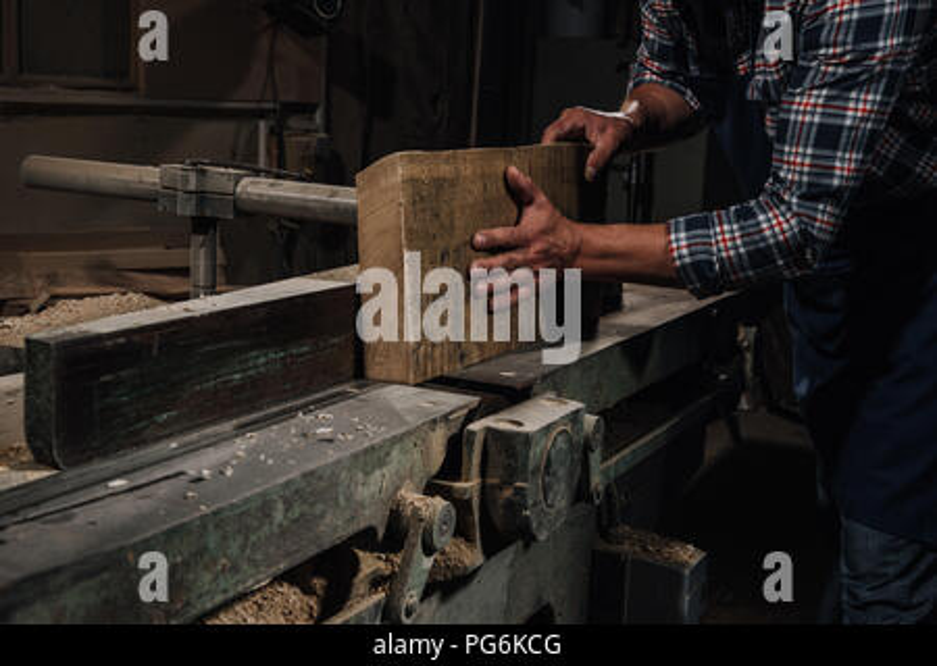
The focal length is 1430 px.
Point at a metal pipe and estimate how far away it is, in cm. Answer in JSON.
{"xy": [150, 186], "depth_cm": 214.3}
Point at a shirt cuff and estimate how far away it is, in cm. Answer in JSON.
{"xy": [696, 252], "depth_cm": 174.2}
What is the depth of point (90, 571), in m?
1.199
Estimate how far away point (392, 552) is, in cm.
151.5
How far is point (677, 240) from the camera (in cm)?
175.0
